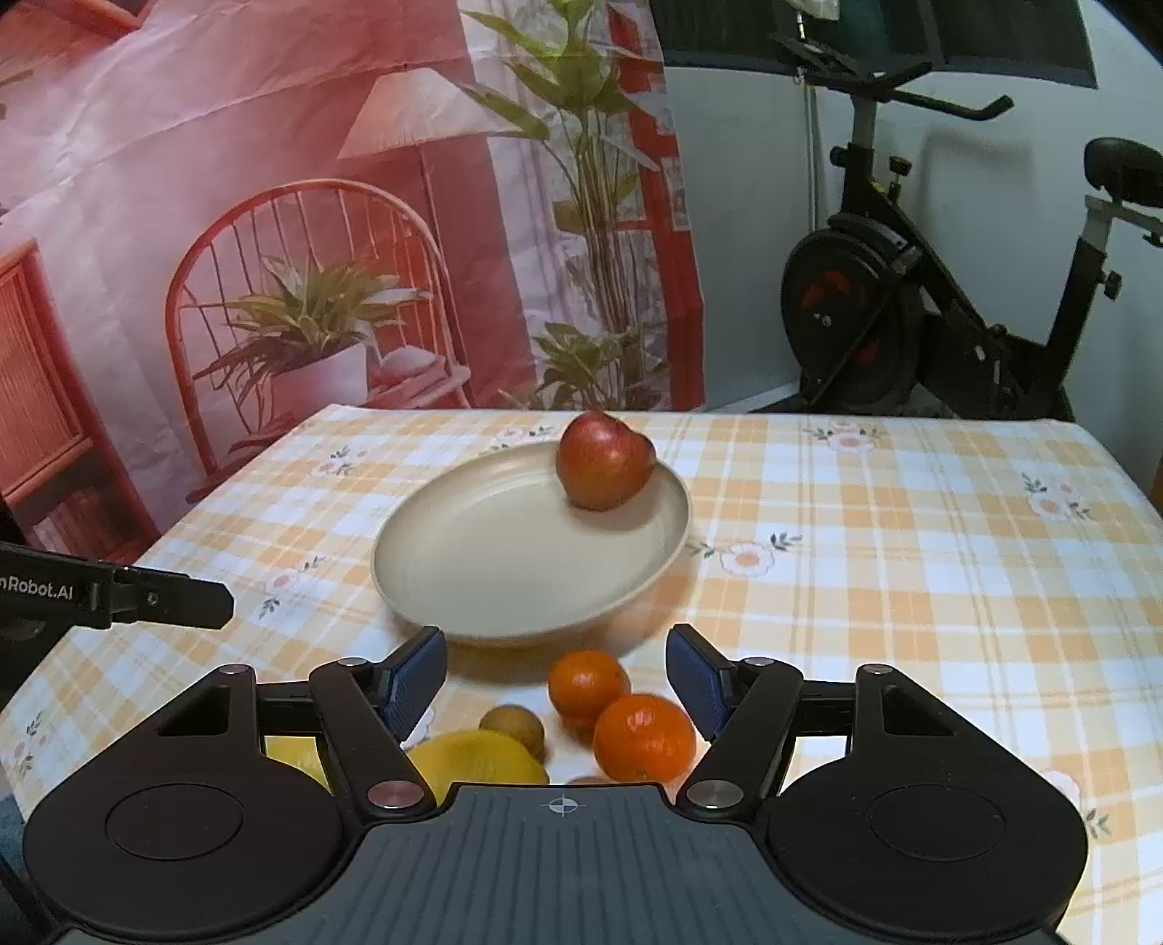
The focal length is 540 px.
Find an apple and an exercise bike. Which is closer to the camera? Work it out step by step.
Apple: at (608, 461), depth ≈ 32.3 cm
Exercise bike: at (866, 336), depth ≈ 110.0 cm
Compare the depths: 32.3 < 110.0
Closer to the camera: apple
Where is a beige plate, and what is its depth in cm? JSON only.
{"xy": [486, 556], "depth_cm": 34.1}
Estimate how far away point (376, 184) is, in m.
0.62
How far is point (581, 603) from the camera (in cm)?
29.3
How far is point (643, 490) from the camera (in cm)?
35.6
